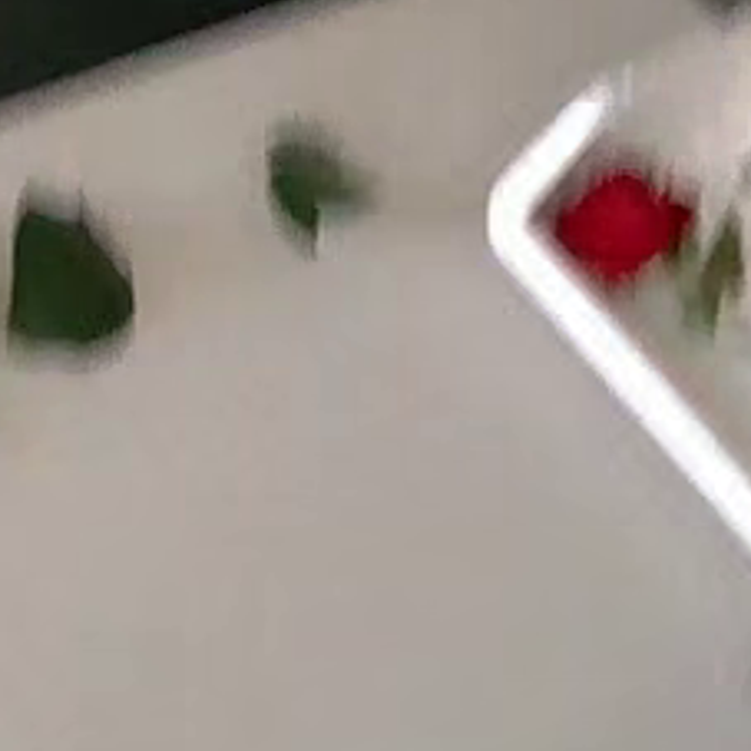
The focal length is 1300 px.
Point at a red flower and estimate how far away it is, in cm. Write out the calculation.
Pixel: (620, 226)
Endpoints: (581, 267), (660, 187)
Apparent size = sqrt((660 - 581)**2 + (267 - 187)**2) = 112 px
Physical size ~ 6.7 cm
Distance from the camera = focal length * physical size / apparent size = 1300 * 6.7 / 112 = 77.8 cm
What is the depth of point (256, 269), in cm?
74.1
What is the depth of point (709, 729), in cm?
71.4
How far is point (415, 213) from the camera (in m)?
0.821
